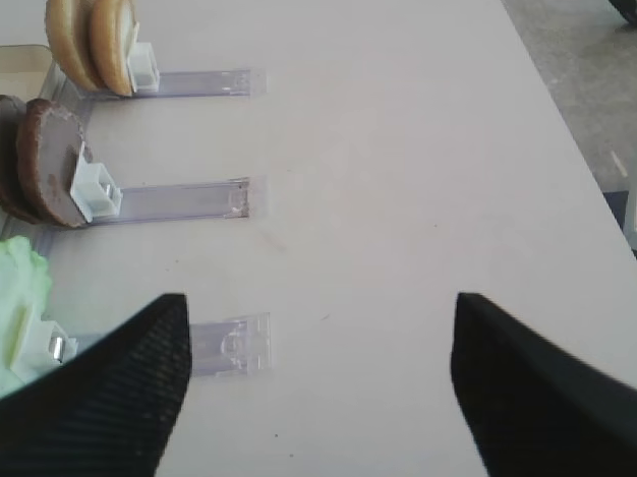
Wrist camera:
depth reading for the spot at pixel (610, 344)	33.2 cm
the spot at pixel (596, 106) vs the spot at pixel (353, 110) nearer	the spot at pixel (353, 110)
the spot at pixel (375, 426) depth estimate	30.1 cm
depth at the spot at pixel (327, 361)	32.4 cm
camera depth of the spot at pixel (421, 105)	46.6 cm
